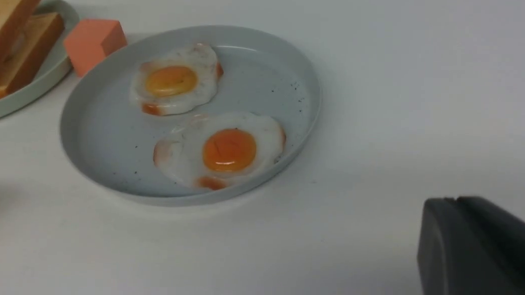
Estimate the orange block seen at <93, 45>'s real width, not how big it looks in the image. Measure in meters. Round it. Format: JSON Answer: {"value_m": 0.05}
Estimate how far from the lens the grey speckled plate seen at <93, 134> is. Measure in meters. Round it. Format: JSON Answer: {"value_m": 0.33}
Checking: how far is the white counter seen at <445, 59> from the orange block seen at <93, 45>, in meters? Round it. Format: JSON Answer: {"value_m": 0.29}
